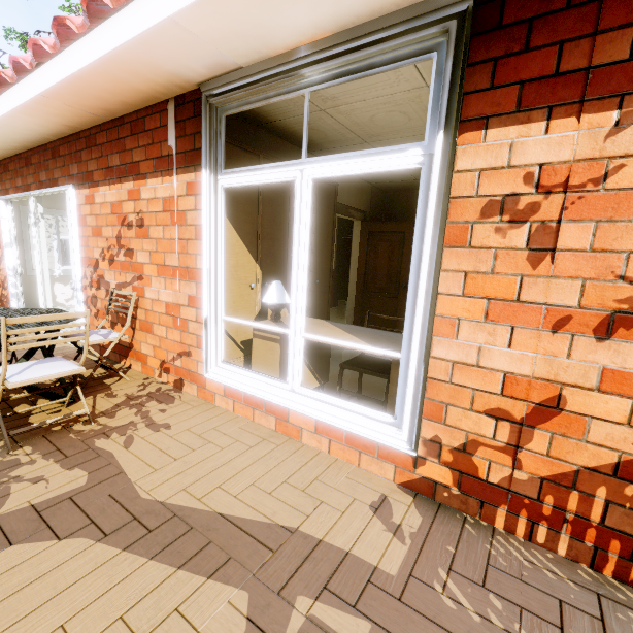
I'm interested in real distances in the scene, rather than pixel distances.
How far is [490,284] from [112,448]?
2645 mm

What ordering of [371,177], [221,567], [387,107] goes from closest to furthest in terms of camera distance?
[221,567], [387,107], [371,177]

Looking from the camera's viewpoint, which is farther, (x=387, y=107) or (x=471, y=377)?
(x=387, y=107)

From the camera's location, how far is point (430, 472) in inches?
78.3

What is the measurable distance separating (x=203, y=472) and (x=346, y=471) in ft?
3.09

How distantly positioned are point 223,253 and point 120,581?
222 cm

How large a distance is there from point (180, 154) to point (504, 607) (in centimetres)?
366

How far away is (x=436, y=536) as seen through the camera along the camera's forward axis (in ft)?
5.67

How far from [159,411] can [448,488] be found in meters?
2.36

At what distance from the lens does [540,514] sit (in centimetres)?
169

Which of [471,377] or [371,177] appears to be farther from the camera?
[371,177]

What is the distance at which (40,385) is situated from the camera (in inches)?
129

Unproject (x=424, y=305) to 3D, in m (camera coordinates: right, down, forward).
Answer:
(0.61, -0.06, 1.89)

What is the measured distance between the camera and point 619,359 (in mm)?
1456

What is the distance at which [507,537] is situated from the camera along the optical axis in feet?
5.74

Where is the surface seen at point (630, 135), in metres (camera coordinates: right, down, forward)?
(1.27, -0.73, 1.36)

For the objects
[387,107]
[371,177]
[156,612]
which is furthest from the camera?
[371,177]

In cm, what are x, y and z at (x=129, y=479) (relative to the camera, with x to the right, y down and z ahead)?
(-115, 101, 200)

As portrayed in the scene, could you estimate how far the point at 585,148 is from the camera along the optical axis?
4.74 feet

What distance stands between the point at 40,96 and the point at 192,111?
151 cm

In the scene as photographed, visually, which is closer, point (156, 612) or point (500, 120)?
point (156, 612)

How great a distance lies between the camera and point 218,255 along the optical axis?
286 centimetres

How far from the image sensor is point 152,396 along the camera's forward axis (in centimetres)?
317
